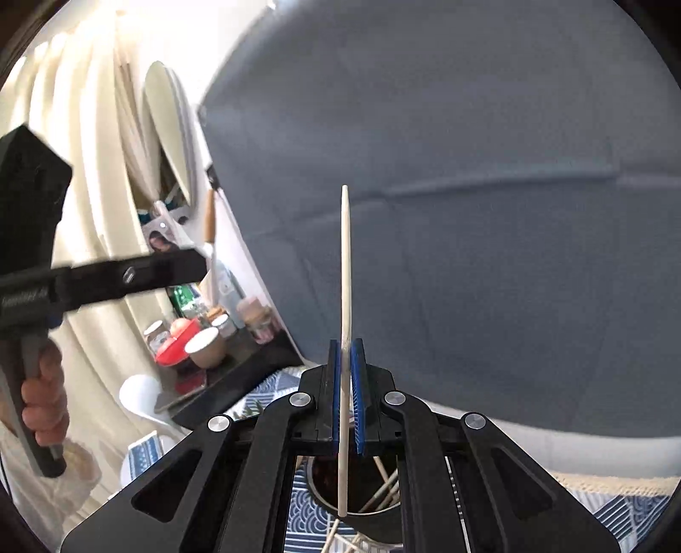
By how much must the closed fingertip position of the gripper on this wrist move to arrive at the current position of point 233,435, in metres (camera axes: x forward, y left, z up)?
(-0.067, 0.032, -0.007)

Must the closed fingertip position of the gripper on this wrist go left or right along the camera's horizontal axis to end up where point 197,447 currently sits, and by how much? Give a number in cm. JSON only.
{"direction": "left", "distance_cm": 3.9}

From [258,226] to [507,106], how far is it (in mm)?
408

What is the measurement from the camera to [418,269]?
249mm

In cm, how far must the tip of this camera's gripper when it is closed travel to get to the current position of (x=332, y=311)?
27.6

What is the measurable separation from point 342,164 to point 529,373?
29.0cm

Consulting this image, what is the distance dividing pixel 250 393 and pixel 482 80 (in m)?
0.632

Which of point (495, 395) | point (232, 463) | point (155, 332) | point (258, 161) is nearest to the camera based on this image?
point (232, 463)

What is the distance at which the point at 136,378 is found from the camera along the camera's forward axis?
680 mm

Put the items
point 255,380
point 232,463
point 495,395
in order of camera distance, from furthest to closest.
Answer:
point 255,380 > point 495,395 > point 232,463

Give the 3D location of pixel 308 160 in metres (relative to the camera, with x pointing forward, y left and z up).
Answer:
(0.274, 0.035, 0.139)

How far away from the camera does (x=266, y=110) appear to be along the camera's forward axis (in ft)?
0.907

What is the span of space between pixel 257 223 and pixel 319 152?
21.9 cm

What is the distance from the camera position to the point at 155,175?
0.906 meters

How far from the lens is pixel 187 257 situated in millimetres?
109

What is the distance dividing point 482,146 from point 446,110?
3.8cm

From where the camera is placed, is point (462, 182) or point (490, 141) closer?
point (490, 141)

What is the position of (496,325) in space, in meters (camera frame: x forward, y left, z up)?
(0.214, -0.148, -0.040)

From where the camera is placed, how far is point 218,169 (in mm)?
446

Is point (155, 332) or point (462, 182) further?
point (155, 332)

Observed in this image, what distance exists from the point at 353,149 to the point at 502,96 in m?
0.147

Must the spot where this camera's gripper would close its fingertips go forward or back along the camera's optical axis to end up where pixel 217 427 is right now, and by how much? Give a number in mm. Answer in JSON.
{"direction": "back", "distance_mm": 68}

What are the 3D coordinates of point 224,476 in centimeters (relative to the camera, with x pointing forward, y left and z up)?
(5.1, 3.1, -5.1)

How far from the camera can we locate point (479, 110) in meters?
0.135

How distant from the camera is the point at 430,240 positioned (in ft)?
0.734

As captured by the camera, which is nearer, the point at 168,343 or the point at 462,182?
the point at 462,182

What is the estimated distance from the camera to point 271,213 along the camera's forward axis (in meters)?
0.386
